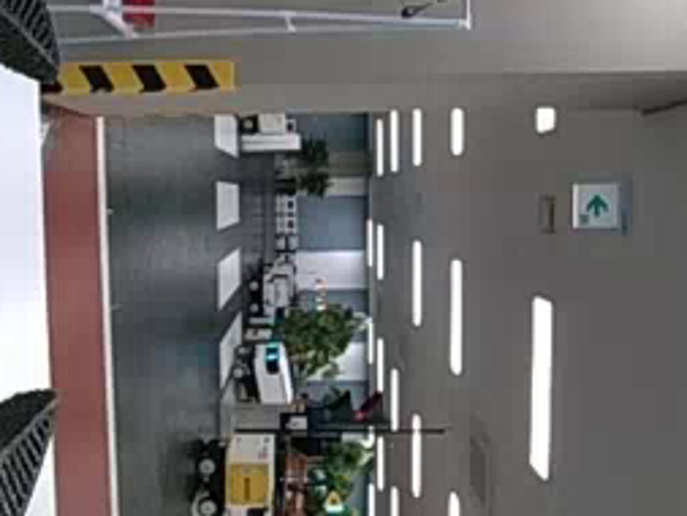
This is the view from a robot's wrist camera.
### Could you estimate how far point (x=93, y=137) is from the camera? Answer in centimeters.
The distance from the camera to point (x=93, y=137) is 286.6 centimeters.

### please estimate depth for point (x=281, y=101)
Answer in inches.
Looking through the camera, point (x=281, y=101) is about 98.1 inches away.

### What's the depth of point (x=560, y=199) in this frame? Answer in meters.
Looking through the camera, point (x=560, y=199) is about 3.940 meters away.

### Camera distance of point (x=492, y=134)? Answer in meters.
The camera is separated from point (x=492, y=134) by 5.306 meters.

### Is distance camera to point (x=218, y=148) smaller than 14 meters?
yes

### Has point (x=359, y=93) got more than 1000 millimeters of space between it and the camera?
yes

